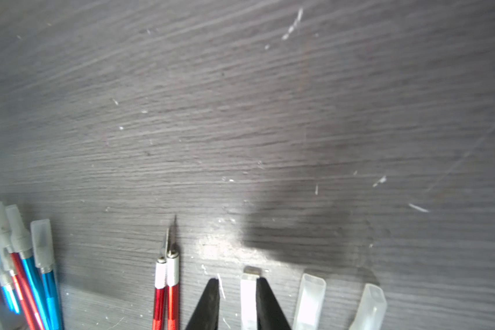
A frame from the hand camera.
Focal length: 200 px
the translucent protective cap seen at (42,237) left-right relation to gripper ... left
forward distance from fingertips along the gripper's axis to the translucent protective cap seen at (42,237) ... 66 mm
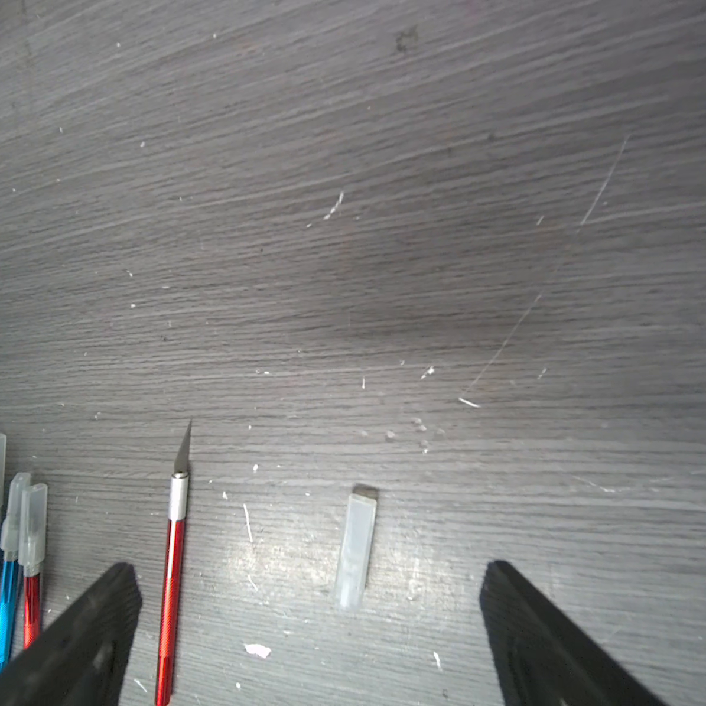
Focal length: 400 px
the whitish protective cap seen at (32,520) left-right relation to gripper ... left
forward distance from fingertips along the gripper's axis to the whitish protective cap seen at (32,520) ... 103 mm
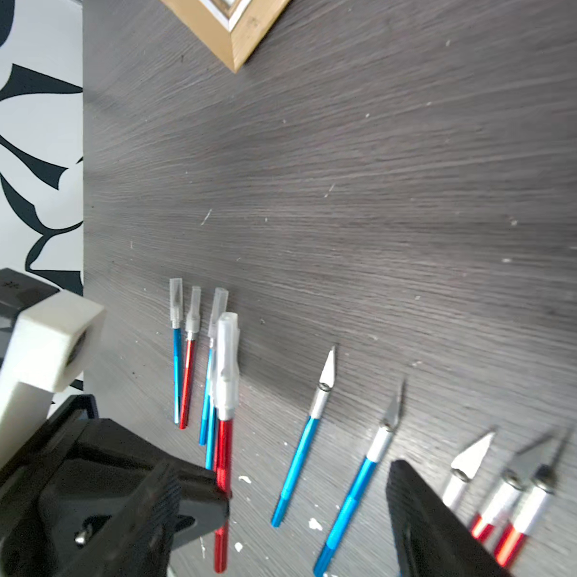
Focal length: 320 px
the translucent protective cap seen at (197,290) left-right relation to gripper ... left
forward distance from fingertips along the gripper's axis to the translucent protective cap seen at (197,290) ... 205 mm
